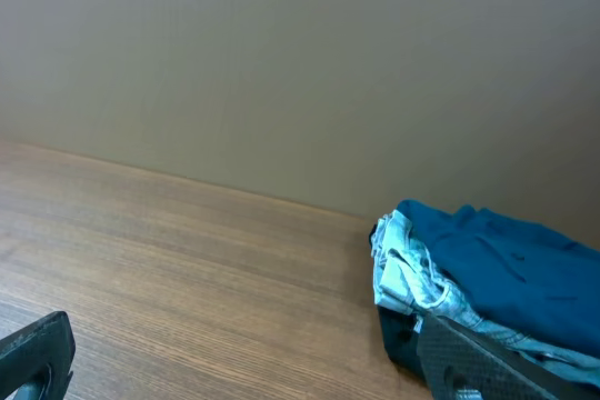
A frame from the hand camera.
1. gap between jaw tips and the dark cloth @ (x=532, y=278)?
Estimated at 35.5 cm.
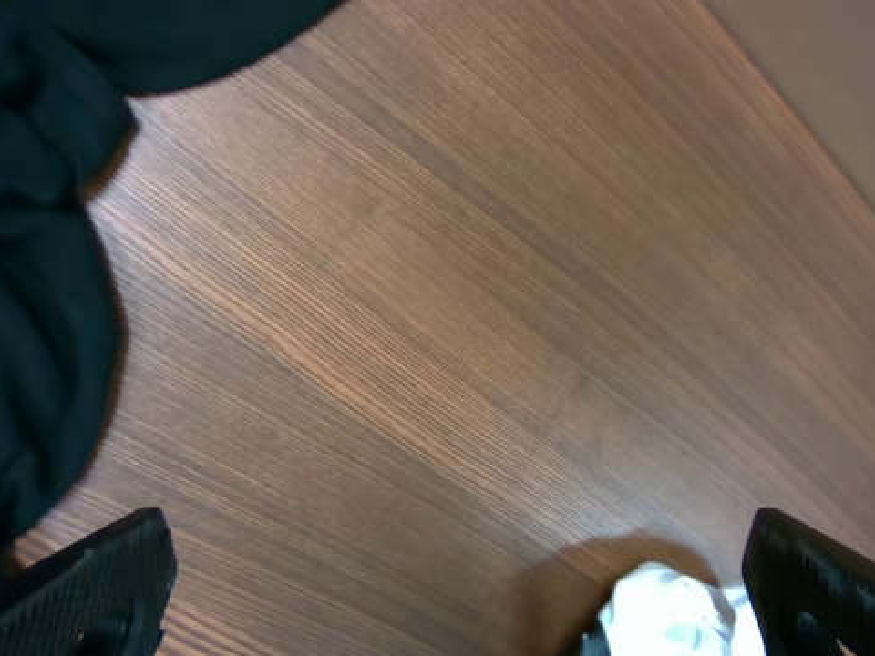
2. gap between jaw tips and the white garment @ (x=668, y=616)?
Estimated at 35.3 cm.
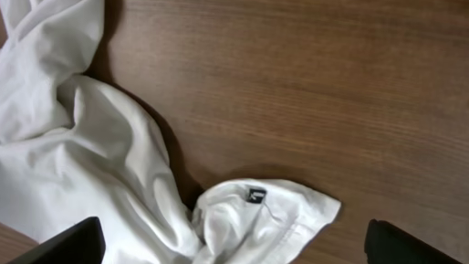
3. gap between jaw tips and the white garment @ (x=59, y=157)?
Estimated at 23.4 cm.
